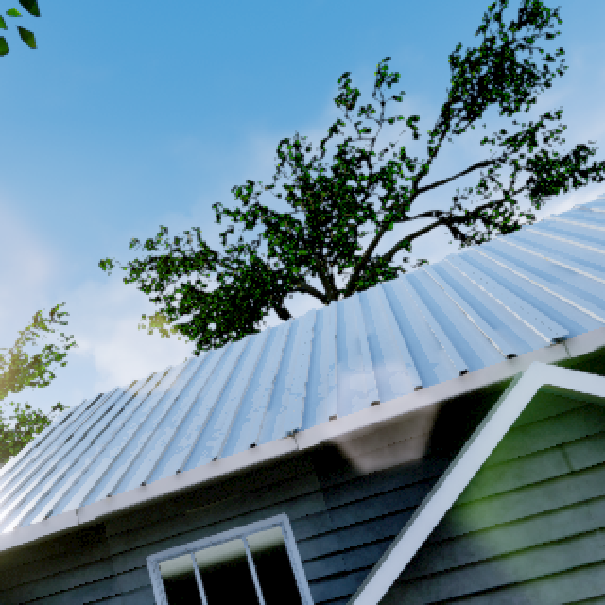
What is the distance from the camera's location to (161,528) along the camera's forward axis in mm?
7486

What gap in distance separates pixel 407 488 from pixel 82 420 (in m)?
7.45

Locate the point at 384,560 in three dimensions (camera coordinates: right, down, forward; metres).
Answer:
(0.58, 1.85, 4.16)

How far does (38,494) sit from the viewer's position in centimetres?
837

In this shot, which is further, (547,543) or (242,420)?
(242,420)

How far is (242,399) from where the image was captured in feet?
29.3

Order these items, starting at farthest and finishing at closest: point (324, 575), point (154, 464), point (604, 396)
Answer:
point (154, 464) > point (324, 575) > point (604, 396)

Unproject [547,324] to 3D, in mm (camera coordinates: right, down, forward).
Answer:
(2668, 302, 6988)

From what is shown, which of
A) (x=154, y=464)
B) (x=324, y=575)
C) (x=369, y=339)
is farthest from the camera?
(x=369, y=339)

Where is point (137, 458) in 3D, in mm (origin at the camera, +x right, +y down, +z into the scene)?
(-2355, 2235, 8166)

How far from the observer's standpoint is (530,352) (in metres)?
6.55

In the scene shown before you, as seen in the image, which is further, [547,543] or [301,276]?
[301,276]

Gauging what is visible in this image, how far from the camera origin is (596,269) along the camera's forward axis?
838 centimetres

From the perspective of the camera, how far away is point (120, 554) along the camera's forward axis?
7507 mm

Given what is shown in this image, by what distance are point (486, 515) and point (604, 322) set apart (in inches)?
132

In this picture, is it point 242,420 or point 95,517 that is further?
point 242,420

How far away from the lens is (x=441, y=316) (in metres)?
9.06

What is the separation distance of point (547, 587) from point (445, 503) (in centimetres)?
84

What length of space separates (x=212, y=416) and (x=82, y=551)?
2594 millimetres

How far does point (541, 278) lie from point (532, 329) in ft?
5.98

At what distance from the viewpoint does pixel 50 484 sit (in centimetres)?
841

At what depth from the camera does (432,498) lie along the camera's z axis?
12.6 feet

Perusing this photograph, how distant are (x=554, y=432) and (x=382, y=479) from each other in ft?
10.9
